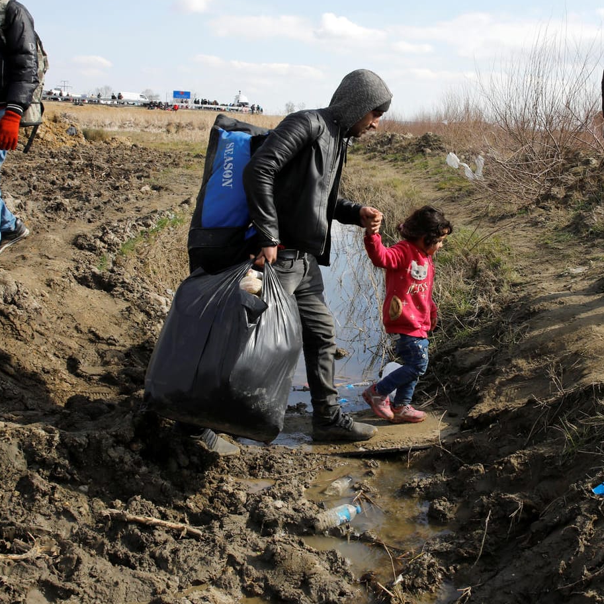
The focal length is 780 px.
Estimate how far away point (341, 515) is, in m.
3.305
